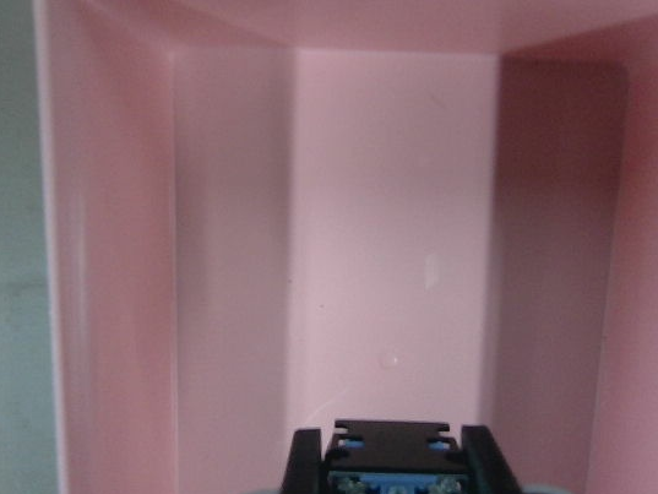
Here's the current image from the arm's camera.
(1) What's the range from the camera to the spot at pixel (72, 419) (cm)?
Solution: Approximately 20.1cm
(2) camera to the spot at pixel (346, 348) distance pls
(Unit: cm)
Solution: Approximately 28.1cm
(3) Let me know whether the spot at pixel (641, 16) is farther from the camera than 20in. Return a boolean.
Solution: False
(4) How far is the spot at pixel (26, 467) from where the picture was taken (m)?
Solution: Approximately 0.301m
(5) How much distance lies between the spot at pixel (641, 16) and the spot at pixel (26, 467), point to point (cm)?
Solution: Approximately 35.4cm
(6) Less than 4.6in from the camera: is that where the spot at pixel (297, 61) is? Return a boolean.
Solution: False
